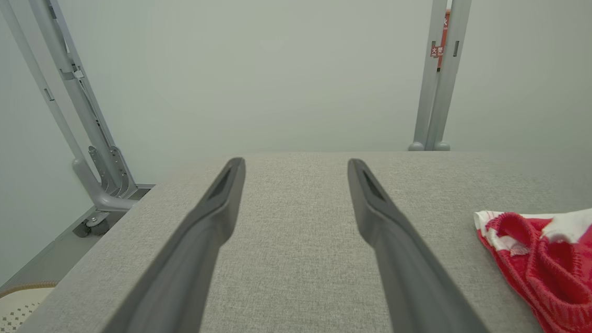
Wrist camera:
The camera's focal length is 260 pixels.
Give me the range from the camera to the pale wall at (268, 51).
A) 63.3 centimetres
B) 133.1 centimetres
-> A
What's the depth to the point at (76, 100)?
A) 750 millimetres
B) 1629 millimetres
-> A
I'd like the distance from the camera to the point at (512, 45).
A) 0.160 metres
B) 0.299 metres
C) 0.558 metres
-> C
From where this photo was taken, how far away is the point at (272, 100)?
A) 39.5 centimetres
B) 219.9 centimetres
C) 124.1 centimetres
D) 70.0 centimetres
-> D
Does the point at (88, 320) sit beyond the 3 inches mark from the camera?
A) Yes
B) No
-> A
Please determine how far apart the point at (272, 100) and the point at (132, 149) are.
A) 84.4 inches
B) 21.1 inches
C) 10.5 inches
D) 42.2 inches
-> B
